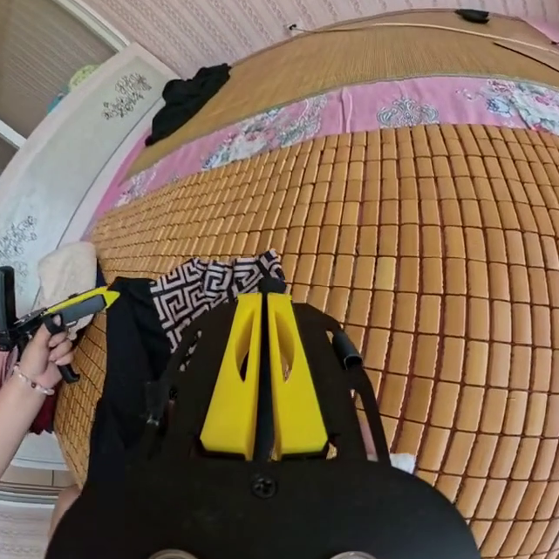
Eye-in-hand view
nearest to cam (pixel (63, 421)|pixel (452, 390)) = pixel (452, 390)
camera depth of pixel (302, 240) (cm) = 32.1
Distance (pixel (452, 390), pixel (302, 240)) (cm) = 24.3
pixel (452, 269) distance from viewpoint (cm) = 21.8
